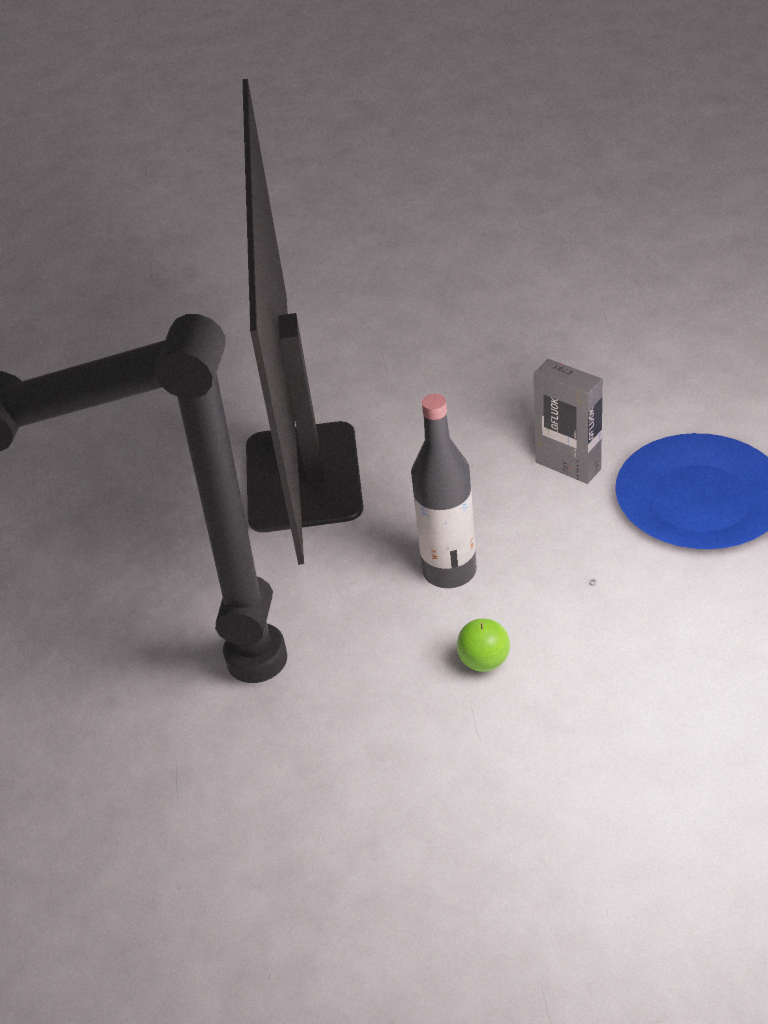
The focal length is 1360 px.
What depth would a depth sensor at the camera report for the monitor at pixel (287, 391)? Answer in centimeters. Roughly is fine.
I'd estimate 188 centimeters.
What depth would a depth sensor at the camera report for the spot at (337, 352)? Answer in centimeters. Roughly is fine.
I'd estimate 227 centimeters.
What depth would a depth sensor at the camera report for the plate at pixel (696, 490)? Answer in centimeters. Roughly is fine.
I'd estimate 194 centimeters.
